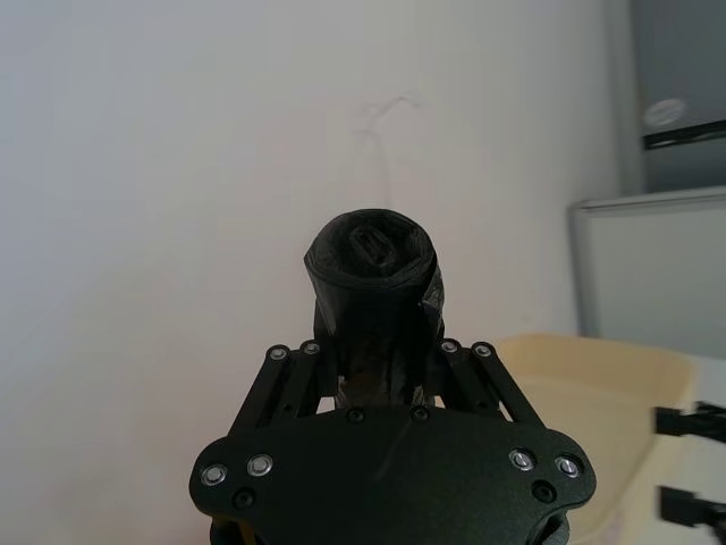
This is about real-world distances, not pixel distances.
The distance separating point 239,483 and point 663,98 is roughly 128.5 cm.
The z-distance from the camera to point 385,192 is 59.7 cm.
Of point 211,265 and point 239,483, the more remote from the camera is point 211,265.
